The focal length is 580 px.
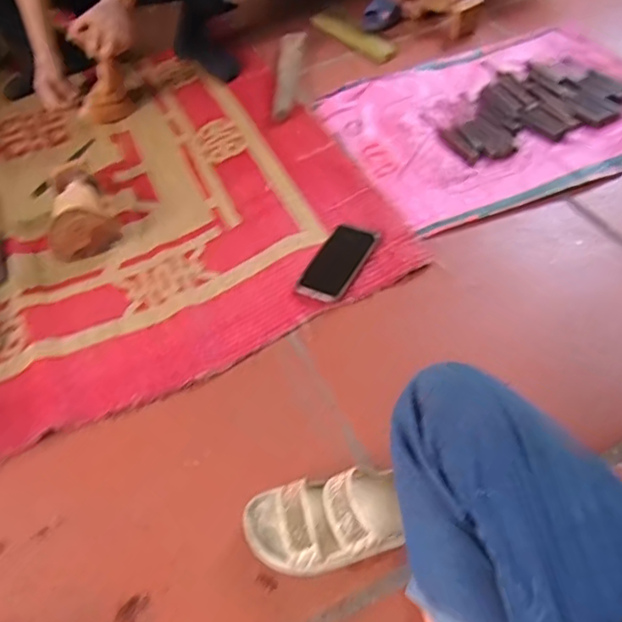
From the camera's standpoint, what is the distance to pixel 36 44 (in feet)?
4.031

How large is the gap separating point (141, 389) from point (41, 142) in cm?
69.0

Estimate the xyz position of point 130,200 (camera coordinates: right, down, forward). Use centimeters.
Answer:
(-32.3, -19.8, 104.4)

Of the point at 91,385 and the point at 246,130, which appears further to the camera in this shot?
the point at 246,130

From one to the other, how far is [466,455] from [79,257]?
0.730 meters

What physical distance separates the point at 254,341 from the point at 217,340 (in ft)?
0.177

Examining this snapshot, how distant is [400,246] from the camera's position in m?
0.907

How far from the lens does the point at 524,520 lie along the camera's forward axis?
1.387 feet

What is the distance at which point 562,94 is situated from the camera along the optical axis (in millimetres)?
1107

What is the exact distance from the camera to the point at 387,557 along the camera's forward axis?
608 millimetres

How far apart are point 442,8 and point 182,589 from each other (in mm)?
1277

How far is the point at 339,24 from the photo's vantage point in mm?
1376

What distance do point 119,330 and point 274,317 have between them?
0.227m

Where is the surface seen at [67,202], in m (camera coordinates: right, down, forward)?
(-0.405, -0.181, 0.972)

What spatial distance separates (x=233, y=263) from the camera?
3.045ft

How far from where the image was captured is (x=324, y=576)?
613 mm

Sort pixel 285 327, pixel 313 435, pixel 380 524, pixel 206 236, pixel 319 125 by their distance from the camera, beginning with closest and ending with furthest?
pixel 380 524 → pixel 313 435 → pixel 285 327 → pixel 206 236 → pixel 319 125

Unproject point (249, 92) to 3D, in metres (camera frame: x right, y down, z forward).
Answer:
(-0.131, -0.466, 1.243)

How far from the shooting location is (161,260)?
0.940 metres

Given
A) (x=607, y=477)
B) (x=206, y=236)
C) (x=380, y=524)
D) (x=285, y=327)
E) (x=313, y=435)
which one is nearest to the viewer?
(x=607, y=477)

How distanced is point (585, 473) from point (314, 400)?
1.265 ft

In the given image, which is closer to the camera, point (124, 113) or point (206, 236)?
point (206, 236)

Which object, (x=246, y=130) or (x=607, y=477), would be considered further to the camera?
(x=246, y=130)
